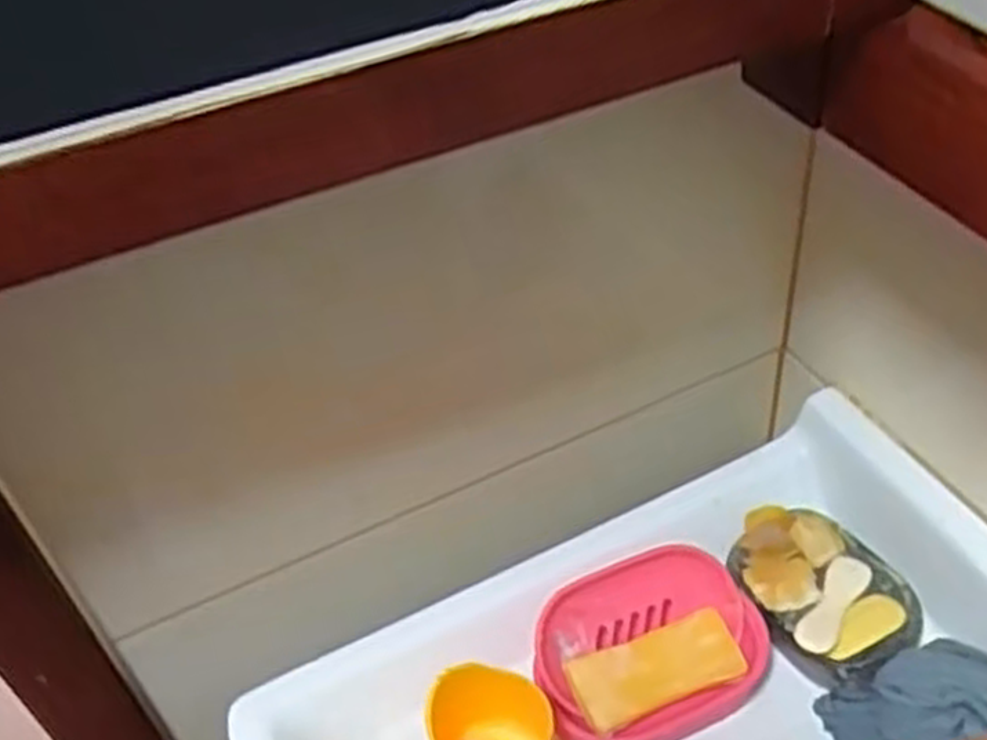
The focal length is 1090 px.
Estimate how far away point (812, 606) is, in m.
0.742
